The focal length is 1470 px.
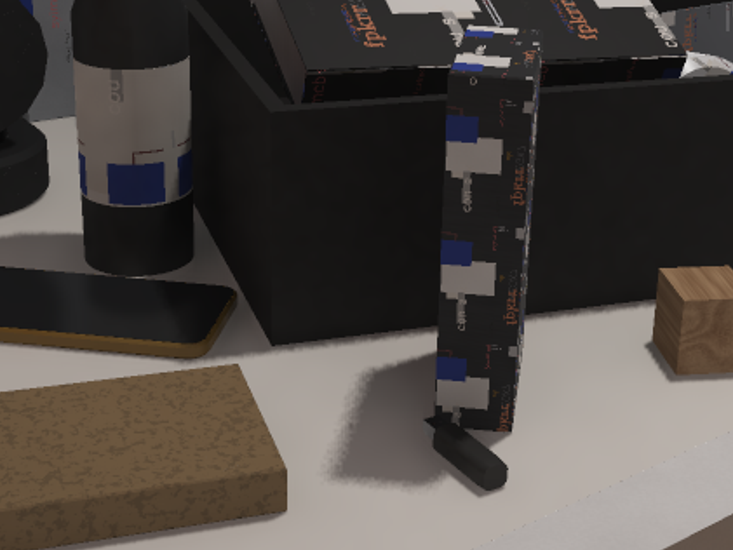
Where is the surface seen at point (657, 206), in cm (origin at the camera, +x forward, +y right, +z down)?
(75.9, 15.1, -3.6)

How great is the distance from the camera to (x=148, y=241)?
0.791 m

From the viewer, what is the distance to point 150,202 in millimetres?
782

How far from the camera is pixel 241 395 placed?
63.5 centimetres

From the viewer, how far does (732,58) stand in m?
0.988

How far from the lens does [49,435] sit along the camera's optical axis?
603mm

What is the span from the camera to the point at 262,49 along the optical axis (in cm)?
107.2

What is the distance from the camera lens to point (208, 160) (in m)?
0.838

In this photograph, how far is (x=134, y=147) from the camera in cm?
76.8

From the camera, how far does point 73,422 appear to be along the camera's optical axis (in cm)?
61.3

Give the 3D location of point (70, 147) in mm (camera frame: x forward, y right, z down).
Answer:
(989, -197, -86)

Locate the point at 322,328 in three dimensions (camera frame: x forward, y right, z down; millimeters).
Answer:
(728, -21, 26)
